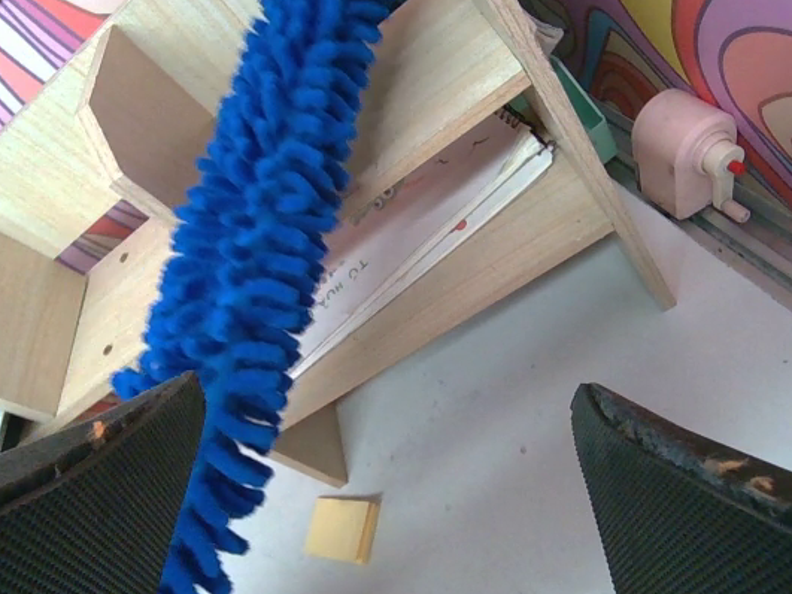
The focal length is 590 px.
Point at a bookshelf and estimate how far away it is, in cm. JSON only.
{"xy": [440, 96], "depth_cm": 31.1}
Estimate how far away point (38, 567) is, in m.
0.081
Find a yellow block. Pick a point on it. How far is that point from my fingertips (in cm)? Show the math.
Where the fingertips would meet: at (387, 393), depth ≈ 14.9 cm
Yellow block: at (342, 530), depth ≈ 52.1 cm
Forward = object depth − fingertip depth = 52.1 − 14.9 = 37.2 cm
Right of the fingertips ≈ -4.4 cm
Down from the fingertips ≈ 16.5 cm
Distance = √(forward² + right² + down²) = √(37.2² + (-4.4)² + 16.5²) = 40.9 cm
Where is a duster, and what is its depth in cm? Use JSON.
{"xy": [261, 260], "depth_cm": 24.1}
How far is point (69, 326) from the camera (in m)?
0.448
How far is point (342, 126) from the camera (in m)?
0.269
